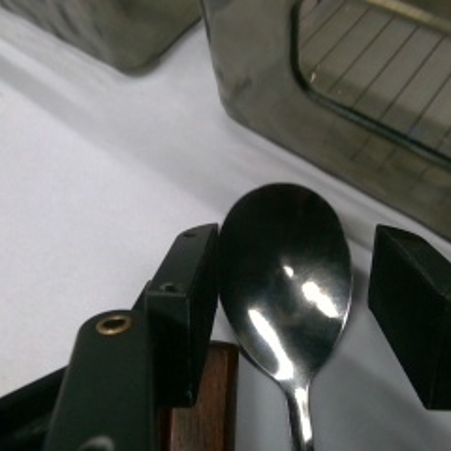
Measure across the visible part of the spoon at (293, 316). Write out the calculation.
True size ≈ 2.5 cm
Opposite edges: (230, 319), (347, 315)
Size in pixels = √((347 - 230)² + (319 - 315)²) = 117 px
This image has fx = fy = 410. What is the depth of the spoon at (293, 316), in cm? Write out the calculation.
Depth = focal length · true size / size in pixels = 410 · 2.5 / 117 = 8.8 cm
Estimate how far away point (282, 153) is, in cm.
13.7
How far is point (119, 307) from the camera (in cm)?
11.9
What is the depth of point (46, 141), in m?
0.150
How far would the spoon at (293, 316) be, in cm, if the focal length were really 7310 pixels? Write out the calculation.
Depth = focal length · true size / size in pixels = 7310 · 2.5 / 117 = 156.2 cm
